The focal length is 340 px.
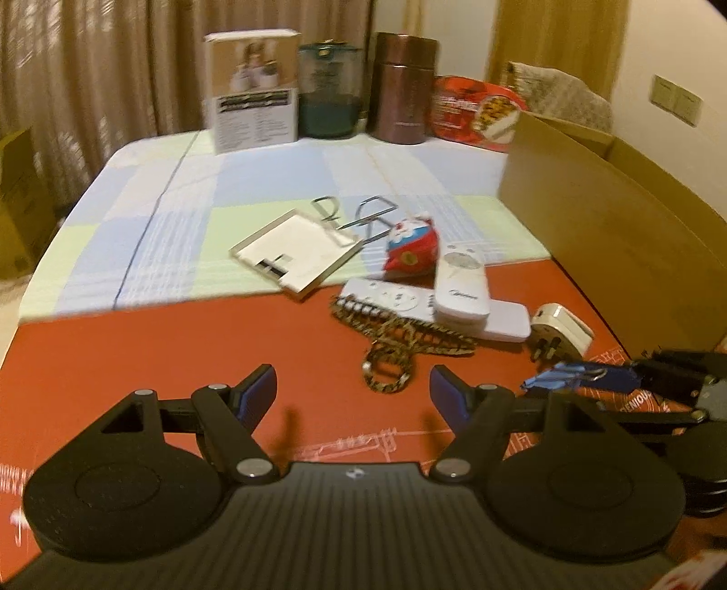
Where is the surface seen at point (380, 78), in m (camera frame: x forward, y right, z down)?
(0.477, 0.042, -0.344)

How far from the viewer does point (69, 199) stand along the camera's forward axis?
1163mm

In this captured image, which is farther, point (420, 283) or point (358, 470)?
point (420, 283)

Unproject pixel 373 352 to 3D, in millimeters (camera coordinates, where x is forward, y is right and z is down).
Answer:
(223, 13, 42)

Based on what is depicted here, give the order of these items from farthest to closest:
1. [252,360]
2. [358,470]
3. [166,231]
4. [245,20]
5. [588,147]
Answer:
[245,20]
[588,147]
[166,231]
[252,360]
[358,470]

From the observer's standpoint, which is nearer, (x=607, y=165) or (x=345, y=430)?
(x=345, y=430)

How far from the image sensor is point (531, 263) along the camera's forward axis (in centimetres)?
32.4

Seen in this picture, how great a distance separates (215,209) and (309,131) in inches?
9.88

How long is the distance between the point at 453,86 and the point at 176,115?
3.587ft

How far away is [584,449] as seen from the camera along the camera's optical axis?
0.056 metres

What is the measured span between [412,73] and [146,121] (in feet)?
3.900

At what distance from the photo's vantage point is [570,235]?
298 millimetres

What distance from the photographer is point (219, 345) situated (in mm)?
223

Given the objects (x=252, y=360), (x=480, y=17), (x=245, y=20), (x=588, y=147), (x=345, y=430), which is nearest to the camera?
(x=345, y=430)

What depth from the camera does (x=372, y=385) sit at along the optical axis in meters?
0.209

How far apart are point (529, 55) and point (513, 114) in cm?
24.0

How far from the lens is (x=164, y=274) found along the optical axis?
0.268 metres

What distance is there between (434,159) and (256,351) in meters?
0.420

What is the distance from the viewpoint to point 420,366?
22.6 centimetres

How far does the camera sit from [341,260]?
0.955 ft

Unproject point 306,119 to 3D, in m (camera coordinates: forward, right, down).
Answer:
(0.497, -0.076, -0.273)

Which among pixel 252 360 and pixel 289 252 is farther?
pixel 289 252

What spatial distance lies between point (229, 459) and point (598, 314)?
0.343 metres
